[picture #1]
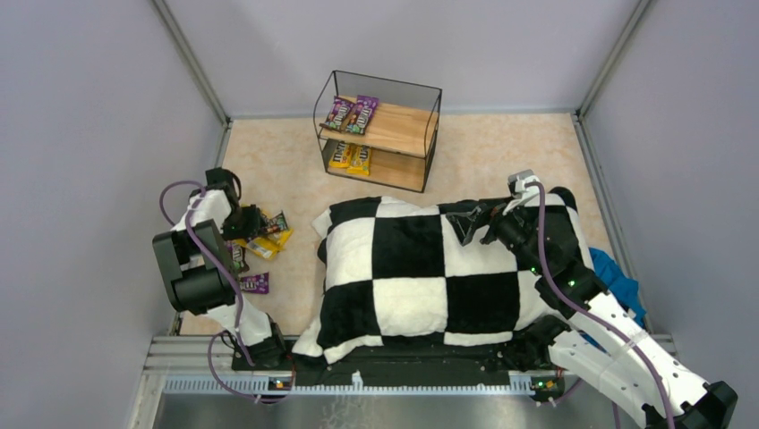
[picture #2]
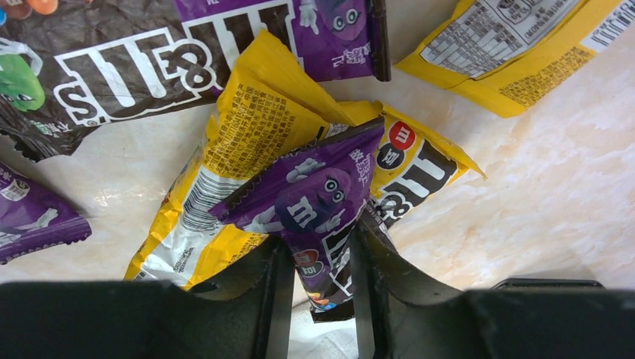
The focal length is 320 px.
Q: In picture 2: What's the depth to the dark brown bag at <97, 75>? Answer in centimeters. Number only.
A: 9.0
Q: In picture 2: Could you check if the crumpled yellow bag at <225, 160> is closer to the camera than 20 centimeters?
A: yes
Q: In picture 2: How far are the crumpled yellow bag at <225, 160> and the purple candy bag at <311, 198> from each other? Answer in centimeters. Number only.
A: 3.1
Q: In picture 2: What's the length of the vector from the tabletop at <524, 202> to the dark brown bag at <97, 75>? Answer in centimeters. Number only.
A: 24.6
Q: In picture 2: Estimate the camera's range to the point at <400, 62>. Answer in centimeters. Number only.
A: 12.3
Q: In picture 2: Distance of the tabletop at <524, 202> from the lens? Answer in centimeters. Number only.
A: 22.1
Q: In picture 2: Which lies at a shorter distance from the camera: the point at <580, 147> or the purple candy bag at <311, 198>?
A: purple candy bag at <311, 198>
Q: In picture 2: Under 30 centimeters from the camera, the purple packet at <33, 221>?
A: yes
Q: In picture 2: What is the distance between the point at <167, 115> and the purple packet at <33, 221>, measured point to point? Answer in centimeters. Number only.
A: 7.5
